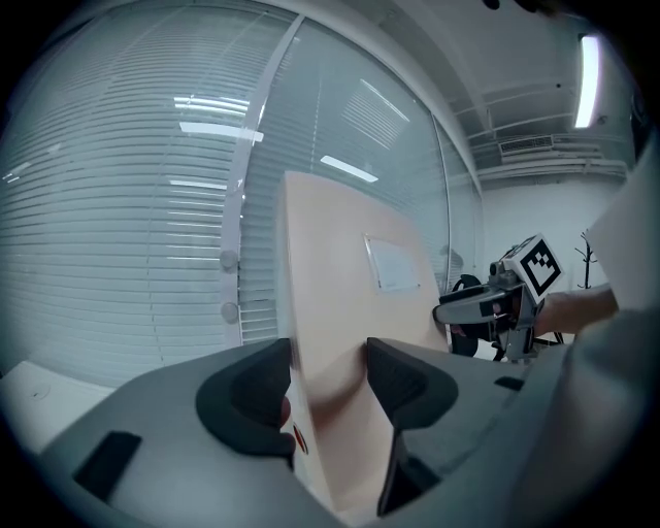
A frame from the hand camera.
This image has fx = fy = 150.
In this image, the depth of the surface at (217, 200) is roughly 10.1 inches.
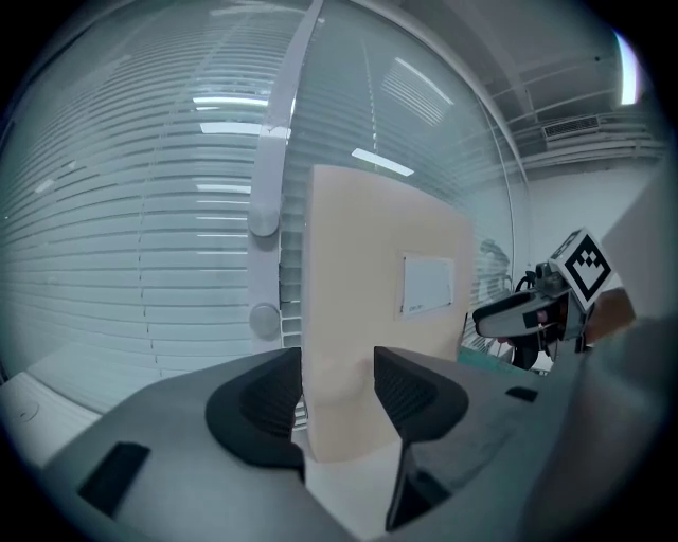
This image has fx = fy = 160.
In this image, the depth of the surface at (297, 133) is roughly 7.3 inches.
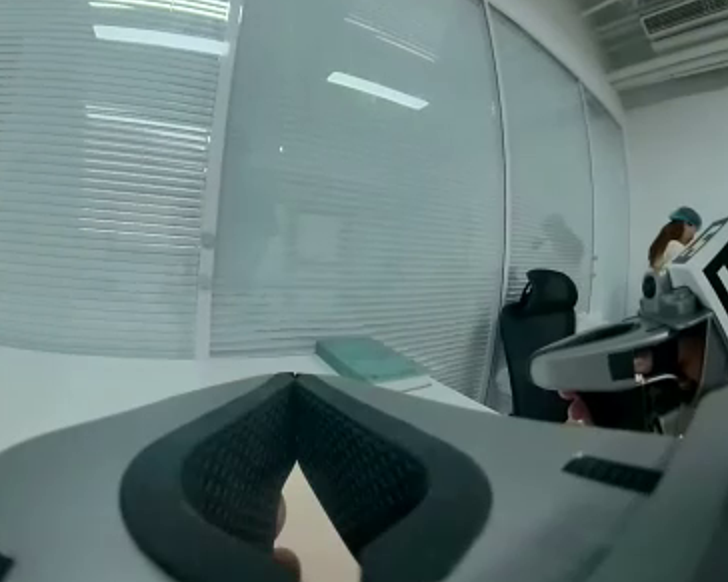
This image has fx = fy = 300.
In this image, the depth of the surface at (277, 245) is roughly 28.4 inches.
